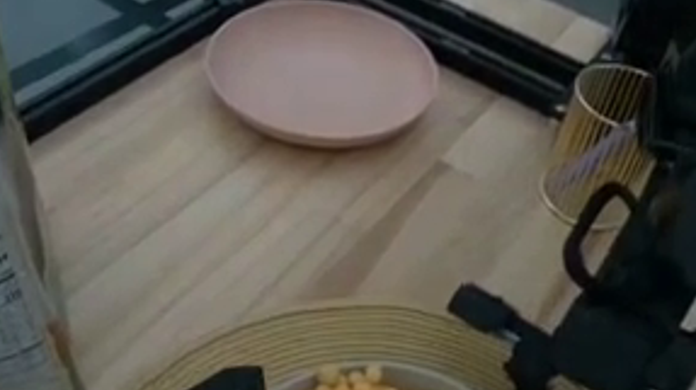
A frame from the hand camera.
- How far is the ribbed amber cup at column 592, row 134 from me, looking through this camera (cm)?
- 59.4 cm
- Give the depth of the spot at column 241, row 192 relative to the camera. (in cm)
- 60.3 cm
- Tell me which of the spot at column 597, row 371 and the spot at column 622, row 165 sits nearer to the lens.
- The spot at column 597, row 371
- Quick check: how far is the spot at column 83, row 37 from the ribbed amber cup at column 592, row 134 (cm)?
- 185.8 cm
- Tell me how far into the scene the spot at column 83, row 37 sits, measured from the camera. (in cm)
- 219.2 cm
- Need depth of the spot at column 316, row 148 from the camera. (in cm)
- 64.5 cm
